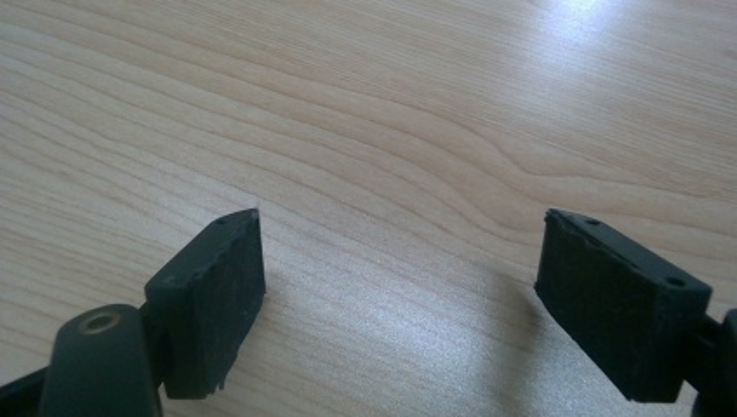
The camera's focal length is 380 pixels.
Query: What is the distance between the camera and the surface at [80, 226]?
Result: The photo places the surface at [80, 226] at a depth of 115mm.
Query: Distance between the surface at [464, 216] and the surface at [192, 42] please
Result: The estimated distance from the surface at [192, 42] to the surface at [464, 216] is 137mm.
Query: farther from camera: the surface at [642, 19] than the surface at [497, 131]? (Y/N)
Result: Y.
